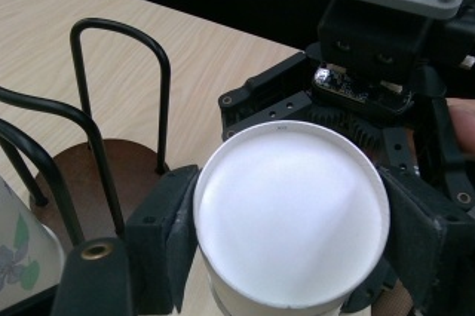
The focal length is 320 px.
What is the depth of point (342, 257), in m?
0.08
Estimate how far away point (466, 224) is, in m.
0.07
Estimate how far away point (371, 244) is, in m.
0.08
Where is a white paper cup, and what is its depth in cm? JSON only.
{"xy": [291, 202], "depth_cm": 8.4}
